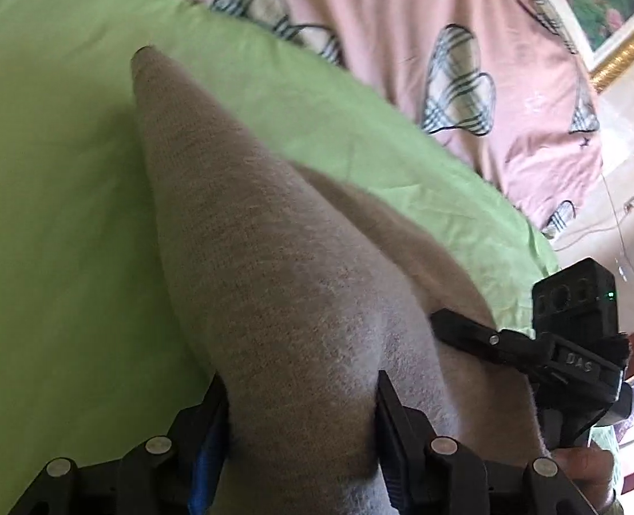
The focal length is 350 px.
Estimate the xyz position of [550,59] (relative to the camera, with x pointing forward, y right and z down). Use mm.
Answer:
(494, 450, -392)

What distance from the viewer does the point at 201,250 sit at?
4.66 inches

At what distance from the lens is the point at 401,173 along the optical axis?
17.62 inches

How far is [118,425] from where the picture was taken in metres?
0.112

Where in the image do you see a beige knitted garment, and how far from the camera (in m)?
(264, 276), 0.108 m

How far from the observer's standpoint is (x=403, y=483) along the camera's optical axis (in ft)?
0.219

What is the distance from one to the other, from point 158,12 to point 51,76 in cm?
16.7

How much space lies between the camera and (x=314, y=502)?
3.11 inches

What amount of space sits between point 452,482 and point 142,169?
210mm

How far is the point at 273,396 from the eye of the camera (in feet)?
0.299

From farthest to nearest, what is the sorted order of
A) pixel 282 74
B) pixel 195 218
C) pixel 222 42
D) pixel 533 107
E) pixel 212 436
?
pixel 533 107 → pixel 282 74 → pixel 222 42 → pixel 195 218 → pixel 212 436

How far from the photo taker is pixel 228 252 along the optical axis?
4.48 inches

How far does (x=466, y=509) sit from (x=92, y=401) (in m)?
0.133

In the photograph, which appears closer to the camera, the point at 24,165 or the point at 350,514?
the point at 350,514

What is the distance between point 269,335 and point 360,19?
452 millimetres

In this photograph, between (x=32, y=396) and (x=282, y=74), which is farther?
(x=282, y=74)

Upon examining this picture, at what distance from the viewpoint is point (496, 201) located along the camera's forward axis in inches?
25.86

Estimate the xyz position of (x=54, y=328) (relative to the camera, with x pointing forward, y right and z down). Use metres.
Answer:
(0.116, -0.109, 0.027)
